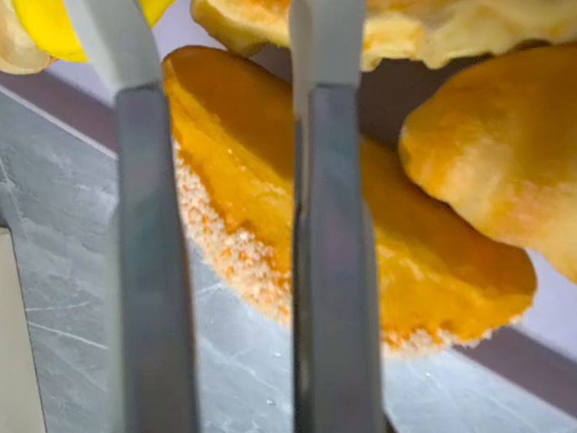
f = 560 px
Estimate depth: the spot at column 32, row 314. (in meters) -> 0.298
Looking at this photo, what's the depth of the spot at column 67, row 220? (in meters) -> 0.260
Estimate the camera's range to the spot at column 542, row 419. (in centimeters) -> 21.4
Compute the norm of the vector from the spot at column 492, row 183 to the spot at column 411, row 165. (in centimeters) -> 2.1
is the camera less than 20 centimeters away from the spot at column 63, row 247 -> No
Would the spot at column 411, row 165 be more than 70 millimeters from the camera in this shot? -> Yes
